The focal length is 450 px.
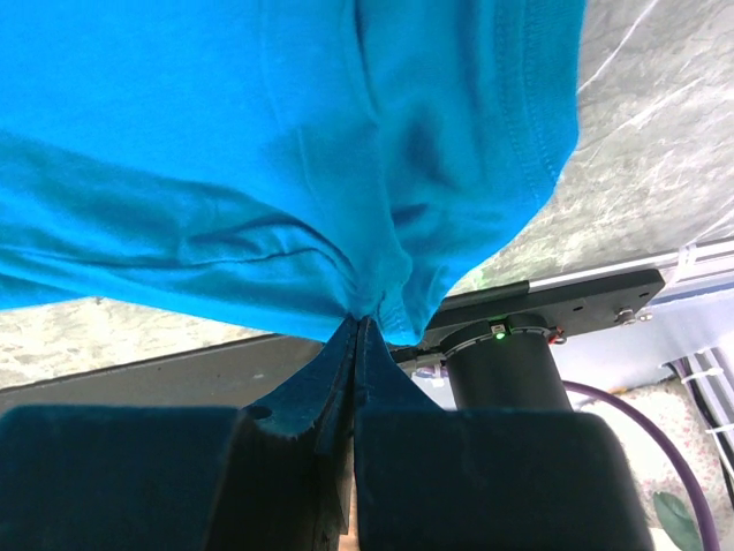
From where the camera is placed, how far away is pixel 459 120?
12.6cm

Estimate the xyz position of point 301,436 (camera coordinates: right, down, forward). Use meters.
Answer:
(-0.007, 0.016, 0.046)

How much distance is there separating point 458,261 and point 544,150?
51mm

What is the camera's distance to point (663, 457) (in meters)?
0.61

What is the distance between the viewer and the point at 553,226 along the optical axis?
0.20 m

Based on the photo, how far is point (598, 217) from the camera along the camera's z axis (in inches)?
7.71

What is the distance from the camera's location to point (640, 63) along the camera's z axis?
0.12 meters

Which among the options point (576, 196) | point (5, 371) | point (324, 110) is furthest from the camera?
point (5, 371)

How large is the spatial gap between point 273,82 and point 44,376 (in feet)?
0.73

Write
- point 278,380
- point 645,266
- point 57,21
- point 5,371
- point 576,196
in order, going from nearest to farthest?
point 57,21, point 576,196, point 5,371, point 645,266, point 278,380

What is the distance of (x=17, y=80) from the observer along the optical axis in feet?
0.33

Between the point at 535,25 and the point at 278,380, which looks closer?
the point at 535,25

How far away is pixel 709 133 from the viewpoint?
0.16 metres

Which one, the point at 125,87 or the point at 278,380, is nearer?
the point at 125,87

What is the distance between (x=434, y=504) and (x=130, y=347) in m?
0.23

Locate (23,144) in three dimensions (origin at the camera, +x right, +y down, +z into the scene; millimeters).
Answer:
(-87, -33, 115)

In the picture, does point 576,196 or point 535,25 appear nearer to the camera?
point 535,25

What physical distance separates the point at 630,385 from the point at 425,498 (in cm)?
68.9

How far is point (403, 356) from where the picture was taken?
0.964ft

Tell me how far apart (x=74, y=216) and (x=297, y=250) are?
0.07 metres

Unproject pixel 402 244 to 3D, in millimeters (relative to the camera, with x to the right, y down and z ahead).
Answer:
(13, -11, 159)

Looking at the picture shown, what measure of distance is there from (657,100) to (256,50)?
0.12 m

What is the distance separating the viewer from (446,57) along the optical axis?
11.1 cm
